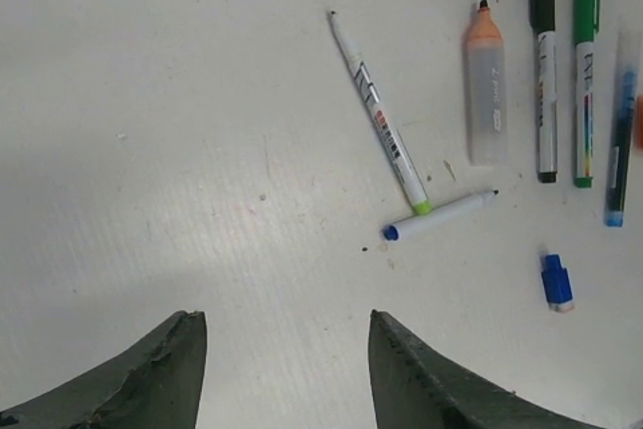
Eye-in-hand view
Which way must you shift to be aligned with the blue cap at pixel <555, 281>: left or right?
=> Relative to the gripper, the blue cap at pixel <555, 281> is on the right.
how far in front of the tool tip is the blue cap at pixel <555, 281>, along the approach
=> The fingertips would draw even with the blue cap at pixel <555, 281> after a forward move of 13.7 cm.
